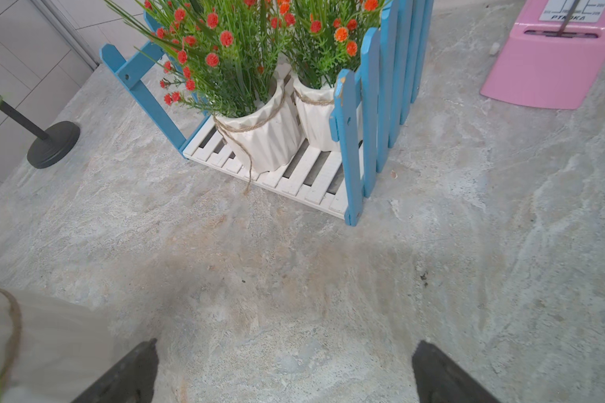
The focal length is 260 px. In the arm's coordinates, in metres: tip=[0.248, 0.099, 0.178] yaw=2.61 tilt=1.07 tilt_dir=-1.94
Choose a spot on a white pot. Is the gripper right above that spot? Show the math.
White pot: at (271, 142)
Spot straight below the gripper: (342, 373)
Error right in the picture ≈ -0.052 m
Error up in the picture ≈ 0.211 m
Picture right, in the arm's axes = (cos(yaw), sin(yaw)) = (cos(2.61), sin(2.61)) = (-0.862, 0.507)
Picture up, in the arm's axes = (-sin(yaw), cos(yaw)) = (-0.507, -0.862)
Move = error right × picture right + error up × picture up = -0.052 × (-0.862, 0.507) + 0.211 × (-0.507, -0.862) = (-0.062, -0.208) m
Goal = tip + move = (0.248, 0.099) + (-0.062, -0.208) = (0.186, -0.109) m
Distance to move = √((-0.062)² + (-0.208)²) = 0.217 m
Lined up (within 0.02 m)? 0.217 ≥ 0.02, so no
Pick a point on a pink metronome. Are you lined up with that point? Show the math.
Pink metronome: at (567, 26)
Spot straight below the gripper: (342, 373)
Error right in the picture ≈ 0.252 m
Error up in the picture ≈ 0.263 m
Picture right, in the arm's axes = (cos(yaw), sin(yaw)) = (cos(2.61), sin(2.61)) = (-0.862, 0.507)
Picture up, in the arm's axes = (-sin(yaw), cos(yaw)) = (-0.507, -0.862)
Move = error right × picture right + error up × picture up = 0.252 × (-0.862, 0.507) + 0.263 × (-0.507, -0.862) = (-0.351, -0.099) m
Goal = tip + move = (0.248, 0.099) + (-0.351, -0.099) = (-0.103, 0.000) m
Distance to move = √((-0.351)² + (-0.099)²) = 0.365 m
Lined up (within 0.02 m)? 0.365 ≥ 0.02, so no
